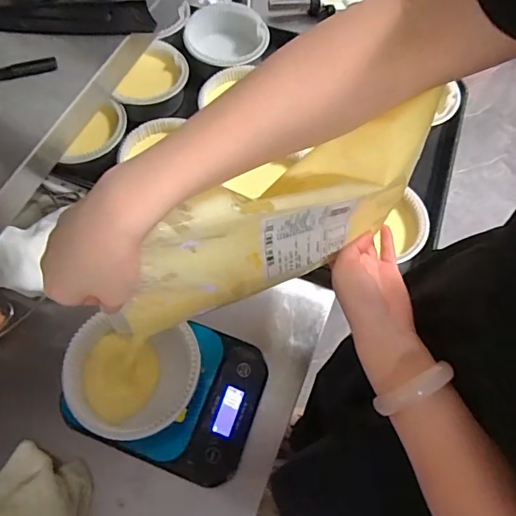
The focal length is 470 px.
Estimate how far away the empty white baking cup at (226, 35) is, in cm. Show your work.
Edge pixels: (182, 35), (270, 35)
Actual size ~ 14.4 cm
Size in pixels = 270 - 182 = 88 px
Depth = focal length * actual size / size in pixels = 470 * 14.4 / 88 = 76.9 cm
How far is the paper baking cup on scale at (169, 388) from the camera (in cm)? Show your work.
Edge pixels: (61, 377), (199, 377)
Actual size ~ 14.7 cm
Size in pixels = 199 - 61 = 138 px
Depth = focal length * actual size / size in pixels = 470 * 14.7 / 138 = 50.1 cm
